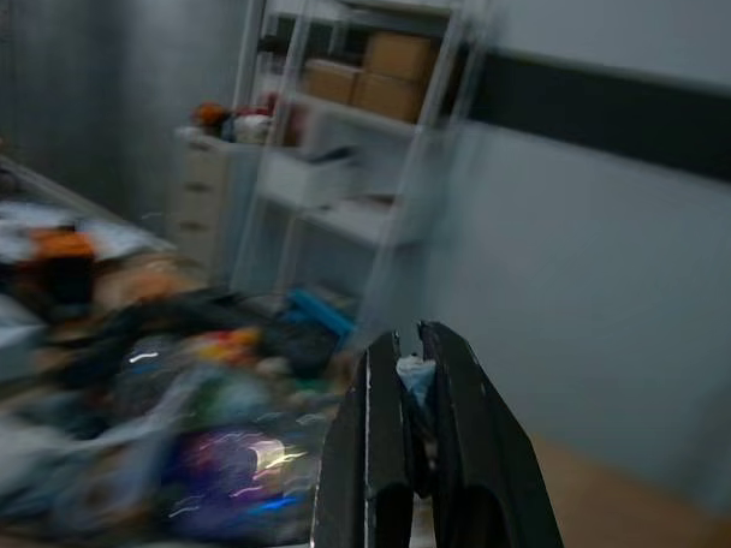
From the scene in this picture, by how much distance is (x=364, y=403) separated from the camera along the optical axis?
0.080 m

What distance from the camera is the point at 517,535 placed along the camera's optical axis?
0.061 metres

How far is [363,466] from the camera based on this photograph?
2.73 inches

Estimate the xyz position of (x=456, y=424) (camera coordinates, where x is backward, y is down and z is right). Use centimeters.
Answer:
(-7.3, 2.3, 1.4)

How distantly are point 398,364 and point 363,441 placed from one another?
0.065ft

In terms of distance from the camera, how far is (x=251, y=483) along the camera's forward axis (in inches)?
13.58

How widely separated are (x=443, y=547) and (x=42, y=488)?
39.4 centimetres

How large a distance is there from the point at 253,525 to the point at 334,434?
0.948 ft

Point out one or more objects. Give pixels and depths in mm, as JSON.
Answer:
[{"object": "small pale scrap", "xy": [416, 380], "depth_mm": 86}]

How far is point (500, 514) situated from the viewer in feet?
0.208

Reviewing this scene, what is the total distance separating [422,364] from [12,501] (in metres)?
0.393

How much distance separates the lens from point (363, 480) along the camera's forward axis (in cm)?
6.8

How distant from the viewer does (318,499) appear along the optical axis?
6.9cm

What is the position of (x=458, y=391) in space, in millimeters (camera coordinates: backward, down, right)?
(-80, 19, 15)

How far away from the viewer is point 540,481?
0.238ft
